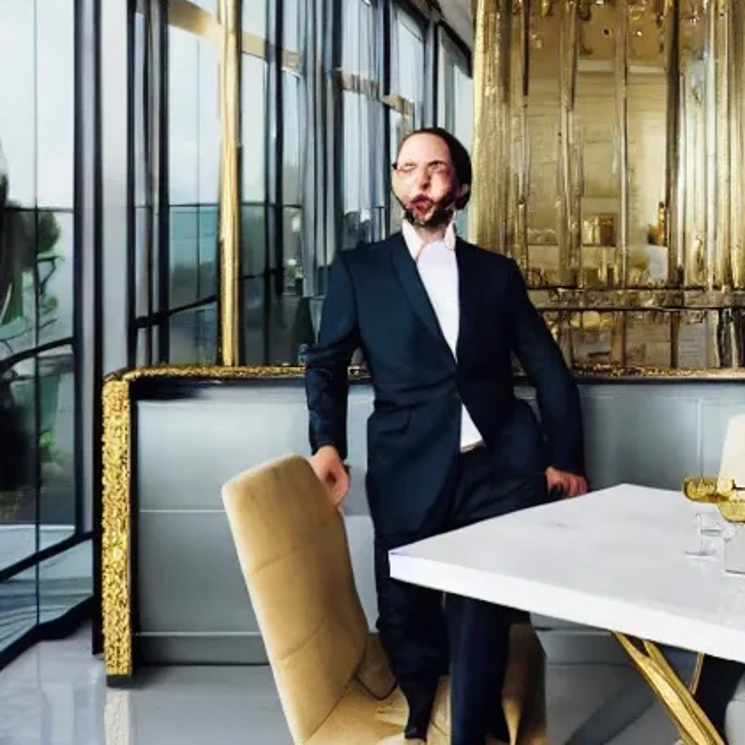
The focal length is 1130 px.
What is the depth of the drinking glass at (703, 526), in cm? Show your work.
Endpoints: (709, 503), (702, 557)
Physical size ≈ 9.0 cm
Size in the image = √((709 - 702)² + (557 - 503)²) = 54 px
Distance = focal length · physical size / size in the image = 1130 · 9.0 / 54 = 188.3 cm
